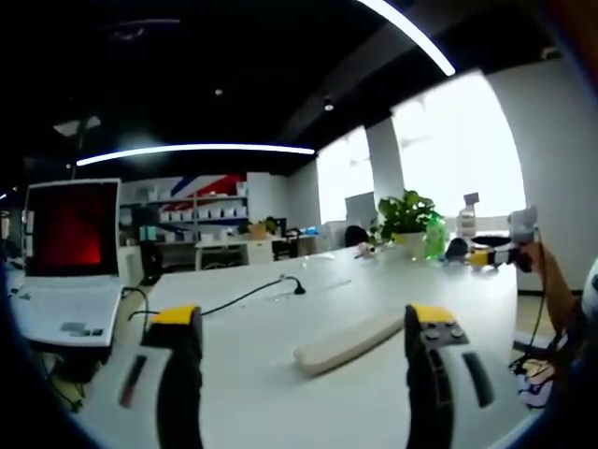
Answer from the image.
In this picture, how far from the camera is point (306, 217)? I need it in m. Return JSON. Answer: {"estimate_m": 5.23}
Tell me which of point (386, 317) and point (365, 257) sits nearer to the lens. Return JSON. Answer: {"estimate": "point (386, 317)"}
Point (361, 316) or point (224, 211), which one's closer? Return JSON. Answer: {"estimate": "point (361, 316)"}
